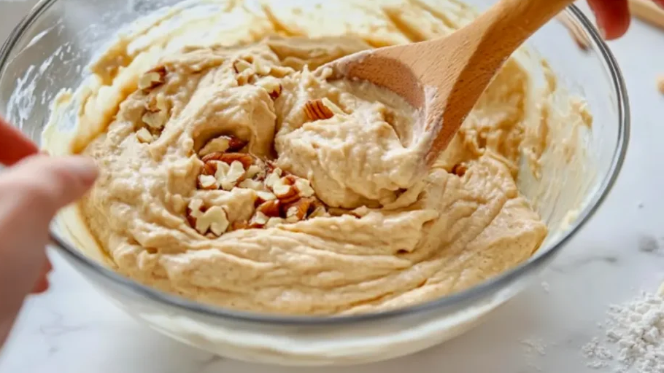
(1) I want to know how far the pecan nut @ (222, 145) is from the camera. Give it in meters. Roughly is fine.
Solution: Roughly 0.56 meters.
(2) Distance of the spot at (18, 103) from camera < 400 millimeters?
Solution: no
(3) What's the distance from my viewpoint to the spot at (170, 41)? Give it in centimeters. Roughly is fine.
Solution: 61 centimeters or so.
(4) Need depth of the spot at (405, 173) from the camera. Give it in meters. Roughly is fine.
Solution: Somewhere near 0.53 meters.
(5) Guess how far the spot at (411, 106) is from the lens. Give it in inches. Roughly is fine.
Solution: I'd say 22 inches.
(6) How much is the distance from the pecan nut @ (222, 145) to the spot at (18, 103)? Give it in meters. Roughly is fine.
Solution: Somewhere around 0.09 meters.
